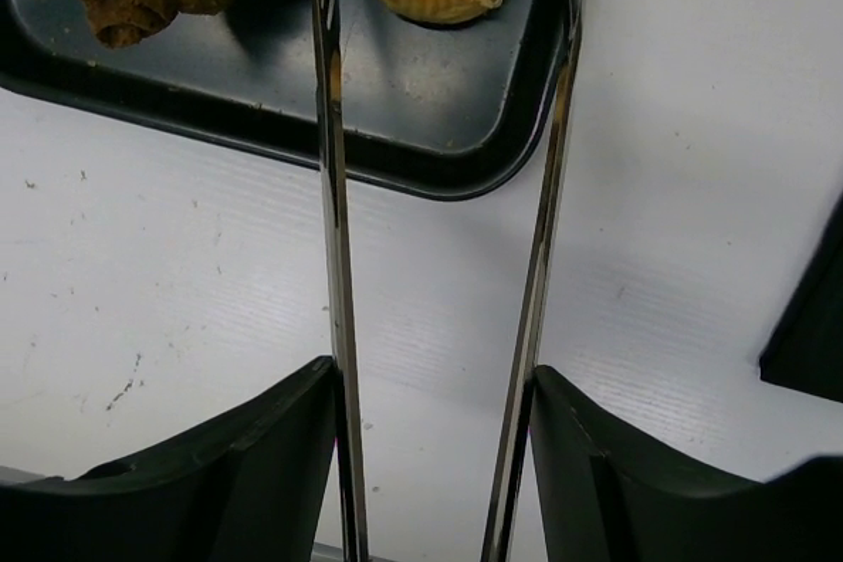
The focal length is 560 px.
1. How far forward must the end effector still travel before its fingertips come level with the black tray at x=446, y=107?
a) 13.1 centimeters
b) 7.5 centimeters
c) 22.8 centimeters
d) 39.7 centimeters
a)
